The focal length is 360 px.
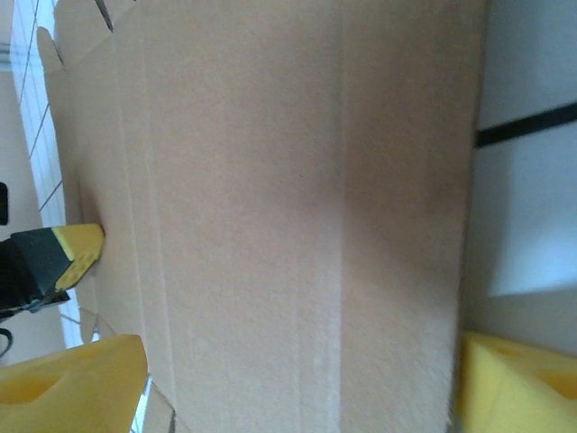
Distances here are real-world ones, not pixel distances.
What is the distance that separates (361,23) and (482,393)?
106 mm

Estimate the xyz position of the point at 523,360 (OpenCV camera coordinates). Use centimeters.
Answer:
(5.3, 3.1, 7.9)

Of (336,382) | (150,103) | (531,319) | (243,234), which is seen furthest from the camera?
(150,103)

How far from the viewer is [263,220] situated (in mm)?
153

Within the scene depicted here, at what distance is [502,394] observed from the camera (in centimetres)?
7.6

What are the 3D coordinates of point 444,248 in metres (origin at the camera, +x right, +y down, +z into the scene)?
(0.043, 0.008, 0.097)

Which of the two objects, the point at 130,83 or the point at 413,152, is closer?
the point at 413,152

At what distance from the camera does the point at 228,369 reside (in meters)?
0.196

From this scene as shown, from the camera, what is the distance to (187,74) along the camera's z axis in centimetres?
18.1

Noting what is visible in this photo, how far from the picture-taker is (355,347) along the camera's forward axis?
126 millimetres

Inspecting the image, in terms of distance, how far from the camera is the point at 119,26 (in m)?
0.237

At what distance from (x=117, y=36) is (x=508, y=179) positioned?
26.0 centimetres

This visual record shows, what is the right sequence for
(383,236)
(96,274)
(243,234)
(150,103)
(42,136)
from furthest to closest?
(42,136), (96,274), (150,103), (243,234), (383,236)

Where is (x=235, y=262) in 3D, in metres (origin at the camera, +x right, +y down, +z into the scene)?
(-0.026, 0.021, 0.174)

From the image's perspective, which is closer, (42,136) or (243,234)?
(243,234)

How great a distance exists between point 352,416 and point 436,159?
9.7 centimetres

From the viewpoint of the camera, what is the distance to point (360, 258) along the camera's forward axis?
0.119 m

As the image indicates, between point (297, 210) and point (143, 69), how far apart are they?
153mm

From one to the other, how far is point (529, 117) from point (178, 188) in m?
0.176

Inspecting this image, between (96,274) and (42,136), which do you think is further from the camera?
(42,136)

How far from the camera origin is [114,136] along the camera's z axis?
27.8 centimetres

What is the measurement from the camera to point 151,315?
0.278 m

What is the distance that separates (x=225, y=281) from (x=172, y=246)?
0.202 feet
